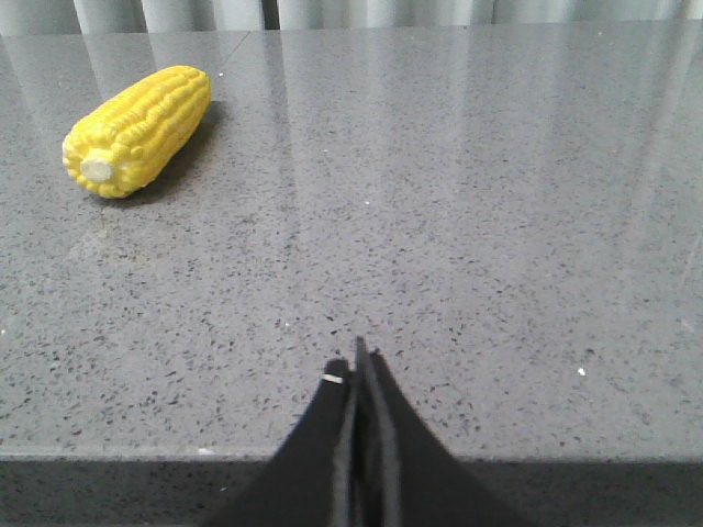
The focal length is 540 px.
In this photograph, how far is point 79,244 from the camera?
275 mm

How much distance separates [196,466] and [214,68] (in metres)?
0.46

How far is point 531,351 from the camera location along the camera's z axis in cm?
20.2

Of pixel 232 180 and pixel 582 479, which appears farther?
pixel 232 180

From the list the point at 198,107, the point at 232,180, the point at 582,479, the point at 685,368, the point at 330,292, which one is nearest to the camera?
the point at 582,479

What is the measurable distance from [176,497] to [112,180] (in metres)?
0.18

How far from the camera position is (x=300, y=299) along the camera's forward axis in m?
0.23

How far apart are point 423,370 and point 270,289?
7.9 centimetres

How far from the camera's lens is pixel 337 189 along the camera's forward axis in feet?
1.04

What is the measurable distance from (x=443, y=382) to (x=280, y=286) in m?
0.09

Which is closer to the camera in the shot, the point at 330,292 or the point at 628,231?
the point at 330,292

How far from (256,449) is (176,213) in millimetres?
166

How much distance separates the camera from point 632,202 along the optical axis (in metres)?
0.29

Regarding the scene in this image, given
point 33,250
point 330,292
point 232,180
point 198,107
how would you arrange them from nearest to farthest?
1. point 330,292
2. point 33,250
3. point 232,180
4. point 198,107

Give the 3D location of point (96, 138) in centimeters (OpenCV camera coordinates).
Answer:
(-13.2, -5.9, 28.5)

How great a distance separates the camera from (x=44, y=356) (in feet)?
0.68

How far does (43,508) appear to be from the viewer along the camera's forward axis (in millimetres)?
180

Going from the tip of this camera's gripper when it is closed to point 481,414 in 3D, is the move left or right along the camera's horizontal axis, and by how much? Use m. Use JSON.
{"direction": "right", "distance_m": 0.041}

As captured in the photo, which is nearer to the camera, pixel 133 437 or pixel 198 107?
pixel 133 437

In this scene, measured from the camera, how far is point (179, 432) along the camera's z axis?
0.18 metres

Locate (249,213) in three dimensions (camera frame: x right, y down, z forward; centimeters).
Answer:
(-5.4, -2.0, 29.6)

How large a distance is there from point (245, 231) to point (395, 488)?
0.22m

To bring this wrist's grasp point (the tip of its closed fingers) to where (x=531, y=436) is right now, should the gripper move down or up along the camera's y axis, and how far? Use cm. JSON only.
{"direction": "down", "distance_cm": 2.7}

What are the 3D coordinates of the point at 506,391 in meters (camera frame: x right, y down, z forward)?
(0.055, 0.048, 0.187)

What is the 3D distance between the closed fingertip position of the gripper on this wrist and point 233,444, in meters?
0.07

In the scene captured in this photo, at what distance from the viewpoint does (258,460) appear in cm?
16.8

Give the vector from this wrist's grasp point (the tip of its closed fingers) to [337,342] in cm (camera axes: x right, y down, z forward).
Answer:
(-0.7, 0.3, 9.3)
